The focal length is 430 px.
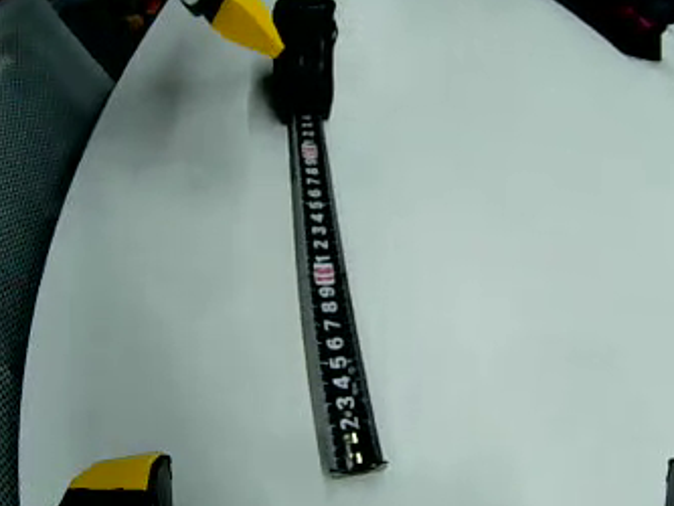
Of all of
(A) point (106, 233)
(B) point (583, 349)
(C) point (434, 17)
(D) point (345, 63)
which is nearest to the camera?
(B) point (583, 349)

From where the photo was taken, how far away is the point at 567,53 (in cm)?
38.5

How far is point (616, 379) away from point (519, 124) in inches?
8.37

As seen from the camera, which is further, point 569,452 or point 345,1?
point 345,1

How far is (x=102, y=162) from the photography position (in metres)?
0.311

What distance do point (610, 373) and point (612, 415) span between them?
2.5 centimetres

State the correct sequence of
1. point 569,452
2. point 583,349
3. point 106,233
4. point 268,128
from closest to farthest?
1. point 569,452
2. point 583,349
3. point 106,233
4. point 268,128

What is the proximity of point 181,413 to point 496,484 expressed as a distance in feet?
0.521

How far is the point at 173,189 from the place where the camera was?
287 millimetres

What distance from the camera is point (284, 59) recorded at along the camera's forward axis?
0.966 ft

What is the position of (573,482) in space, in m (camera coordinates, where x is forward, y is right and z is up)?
(0.167, 0.112, -0.116)

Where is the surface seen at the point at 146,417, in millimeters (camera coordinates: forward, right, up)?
(198, -103, -84)

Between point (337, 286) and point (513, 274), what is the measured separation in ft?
0.338

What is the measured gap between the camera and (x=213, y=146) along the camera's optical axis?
310mm

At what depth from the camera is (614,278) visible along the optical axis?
23.0 centimetres

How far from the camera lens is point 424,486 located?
0.175 metres

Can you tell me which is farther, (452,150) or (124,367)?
(452,150)

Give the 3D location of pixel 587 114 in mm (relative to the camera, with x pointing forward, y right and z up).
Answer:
(323, 220, 127)

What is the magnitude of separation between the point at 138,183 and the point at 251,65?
0.162 metres

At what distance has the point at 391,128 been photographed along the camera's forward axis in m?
0.309

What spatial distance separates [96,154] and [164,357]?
0.204 metres

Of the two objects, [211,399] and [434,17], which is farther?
[434,17]

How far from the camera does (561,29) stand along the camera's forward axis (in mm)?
422
